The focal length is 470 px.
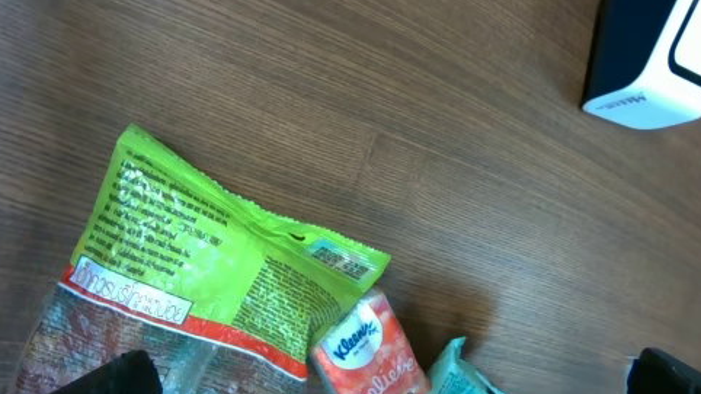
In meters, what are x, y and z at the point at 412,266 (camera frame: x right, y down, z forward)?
(0.040, 0.045, 0.301)

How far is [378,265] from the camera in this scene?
10.08 inches

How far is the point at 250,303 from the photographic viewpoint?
0.220 m

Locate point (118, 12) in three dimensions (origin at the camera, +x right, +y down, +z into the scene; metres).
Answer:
(-0.107, -0.085, 0.231)

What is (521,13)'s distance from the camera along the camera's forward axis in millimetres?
322

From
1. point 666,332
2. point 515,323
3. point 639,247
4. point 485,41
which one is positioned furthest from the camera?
point 666,332

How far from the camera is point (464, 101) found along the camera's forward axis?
308 millimetres

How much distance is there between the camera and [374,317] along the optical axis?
0.262m

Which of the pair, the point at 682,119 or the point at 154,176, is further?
the point at 682,119

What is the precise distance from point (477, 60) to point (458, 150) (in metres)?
0.062

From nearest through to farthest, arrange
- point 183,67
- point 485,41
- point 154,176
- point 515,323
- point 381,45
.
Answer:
1. point 154,176
2. point 183,67
3. point 381,45
4. point 485,41
5. point 515,323

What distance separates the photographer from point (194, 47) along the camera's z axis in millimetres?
243

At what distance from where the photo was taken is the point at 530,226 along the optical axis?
338mm

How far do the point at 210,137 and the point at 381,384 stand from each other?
0.162m

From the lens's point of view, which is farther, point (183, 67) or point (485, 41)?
point (485, 41)

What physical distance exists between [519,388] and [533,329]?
0.154 feet

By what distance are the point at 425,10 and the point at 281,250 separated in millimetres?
174

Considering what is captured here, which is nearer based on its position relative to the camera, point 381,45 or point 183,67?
point 183,67

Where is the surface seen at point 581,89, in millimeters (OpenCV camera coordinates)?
(177, -83, 348)

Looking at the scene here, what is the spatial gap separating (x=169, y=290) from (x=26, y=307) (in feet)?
0.223

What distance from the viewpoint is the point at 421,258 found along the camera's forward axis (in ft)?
0.994

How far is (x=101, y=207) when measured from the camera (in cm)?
21.2

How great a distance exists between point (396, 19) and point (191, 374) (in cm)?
22.3
